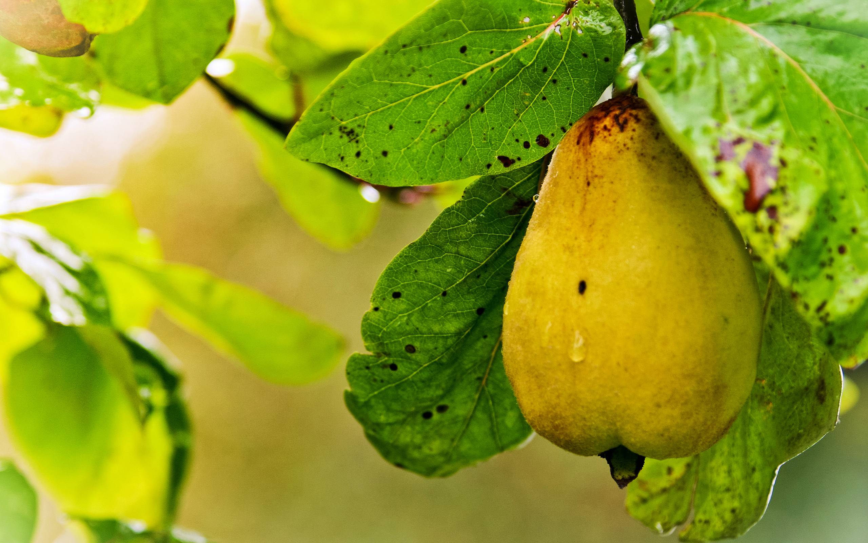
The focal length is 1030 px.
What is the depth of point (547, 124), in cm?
28.2
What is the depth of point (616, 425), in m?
0.264
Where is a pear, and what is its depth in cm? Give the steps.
Pixel: (630, 296)
Edge pixels: (614, 98), (640, 455)
Size in the image = √((640 − 614)² + (455 − 98)²) = 358 px
Real size ≈ 9.2 cm
Distance from the camera = focal length × real size ÷ size in the image = 1030 × 9.2 ÷ 358 = 26.5 cm
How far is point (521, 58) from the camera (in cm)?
28.0
